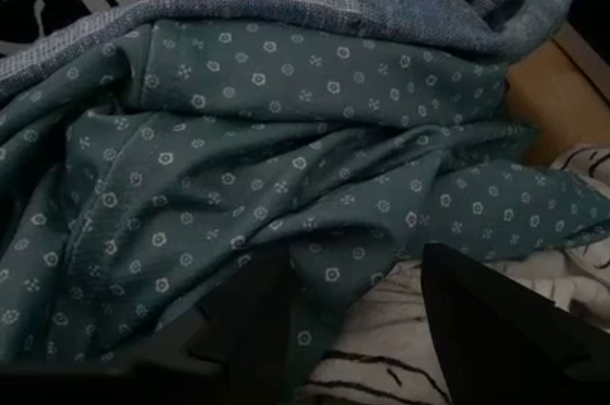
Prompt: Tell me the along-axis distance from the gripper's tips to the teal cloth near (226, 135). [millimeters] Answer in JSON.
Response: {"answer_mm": 14}

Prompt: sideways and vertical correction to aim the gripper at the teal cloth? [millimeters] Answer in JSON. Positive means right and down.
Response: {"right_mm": -29, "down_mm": -26}

